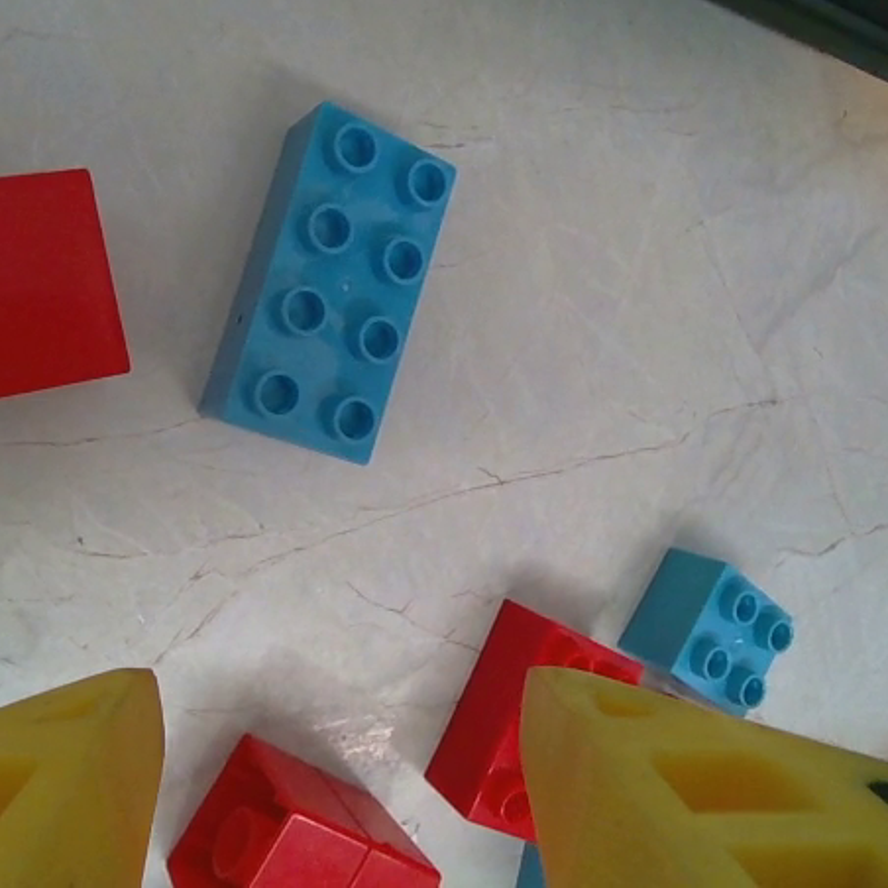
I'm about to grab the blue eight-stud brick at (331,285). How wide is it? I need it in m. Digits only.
0.035
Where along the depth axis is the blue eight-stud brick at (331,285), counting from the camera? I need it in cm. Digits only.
14.7
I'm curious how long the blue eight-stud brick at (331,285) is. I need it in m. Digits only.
0.062
